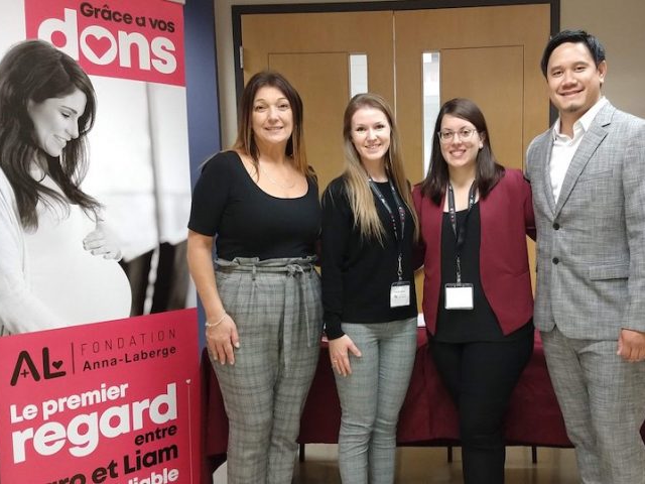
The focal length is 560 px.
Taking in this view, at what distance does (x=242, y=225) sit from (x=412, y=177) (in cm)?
190

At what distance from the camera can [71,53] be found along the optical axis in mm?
1834

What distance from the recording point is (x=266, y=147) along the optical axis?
1.76 meters

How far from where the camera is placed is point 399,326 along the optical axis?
1741 millimetres

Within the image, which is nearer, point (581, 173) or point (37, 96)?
point (581, 173)

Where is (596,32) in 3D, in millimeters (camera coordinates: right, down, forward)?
(1577, -1206, 3183)

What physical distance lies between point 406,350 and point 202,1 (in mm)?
1898

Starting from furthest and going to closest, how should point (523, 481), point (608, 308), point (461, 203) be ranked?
1. point (523, 481)
2. point (461, 203)
3. point (608, 308)

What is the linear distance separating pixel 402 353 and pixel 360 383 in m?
0.16

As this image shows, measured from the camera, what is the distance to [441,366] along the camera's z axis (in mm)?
1790

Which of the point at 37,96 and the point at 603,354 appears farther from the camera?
the point at 37,96

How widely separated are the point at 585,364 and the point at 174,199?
1488 millimetres

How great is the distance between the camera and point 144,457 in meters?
2.06

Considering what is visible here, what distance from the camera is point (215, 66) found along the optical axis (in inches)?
112

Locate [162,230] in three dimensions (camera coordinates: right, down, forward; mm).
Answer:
(-593, -43, 2080)

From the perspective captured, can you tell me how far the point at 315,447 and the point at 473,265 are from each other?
1661 millimetres

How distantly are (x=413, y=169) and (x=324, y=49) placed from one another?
878 mm

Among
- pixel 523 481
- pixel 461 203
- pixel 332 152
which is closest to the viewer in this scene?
pixel 461 203

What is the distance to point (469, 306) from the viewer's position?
65.8 inches

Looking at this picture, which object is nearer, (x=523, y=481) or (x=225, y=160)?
(x=225, y=160)

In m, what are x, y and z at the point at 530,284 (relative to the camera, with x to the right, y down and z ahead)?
(0.66, 0.13, 1.74)

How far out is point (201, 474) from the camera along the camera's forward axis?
209 centimetres

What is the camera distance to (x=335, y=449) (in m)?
2.89
